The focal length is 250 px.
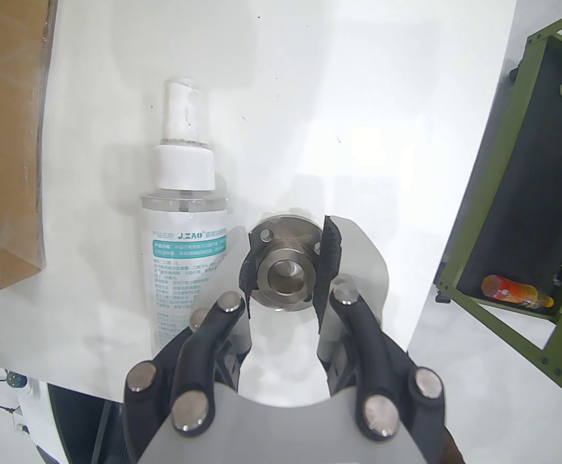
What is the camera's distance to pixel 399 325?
0.153 meters

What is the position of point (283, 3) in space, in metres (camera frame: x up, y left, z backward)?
(0.110, -0.001, -0.119)

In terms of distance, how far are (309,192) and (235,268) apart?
61mm

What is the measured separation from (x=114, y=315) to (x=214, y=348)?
0.130 m

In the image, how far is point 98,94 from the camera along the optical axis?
5.24 inches

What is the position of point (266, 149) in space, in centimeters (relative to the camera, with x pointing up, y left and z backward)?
(4.3, 0.8, -13.5)

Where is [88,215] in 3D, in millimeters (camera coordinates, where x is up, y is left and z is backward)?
(10, 113, -149)

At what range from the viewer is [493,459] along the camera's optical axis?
0.942 metres

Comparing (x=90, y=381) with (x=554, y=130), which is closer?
(x=90, y=381)

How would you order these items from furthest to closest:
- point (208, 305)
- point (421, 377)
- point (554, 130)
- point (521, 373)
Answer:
point (521, 373), point (554, 130), point (208, 305), point (421, 377)

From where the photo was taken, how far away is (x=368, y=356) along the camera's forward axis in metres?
0.067

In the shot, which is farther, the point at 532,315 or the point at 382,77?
the point at 532,315

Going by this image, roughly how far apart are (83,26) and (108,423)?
0.765 m

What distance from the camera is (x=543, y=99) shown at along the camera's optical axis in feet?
1.738

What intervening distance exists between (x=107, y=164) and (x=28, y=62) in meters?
0.069

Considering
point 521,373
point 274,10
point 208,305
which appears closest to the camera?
point 208,305

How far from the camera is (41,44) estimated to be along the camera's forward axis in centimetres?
12.9

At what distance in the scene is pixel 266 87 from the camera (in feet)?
0.420

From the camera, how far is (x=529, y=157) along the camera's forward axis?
0.562m

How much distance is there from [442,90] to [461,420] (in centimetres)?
129.6

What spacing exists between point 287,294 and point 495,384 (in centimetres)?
122.0

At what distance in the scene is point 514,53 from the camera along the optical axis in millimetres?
615

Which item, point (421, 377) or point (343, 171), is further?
point (343, 171)
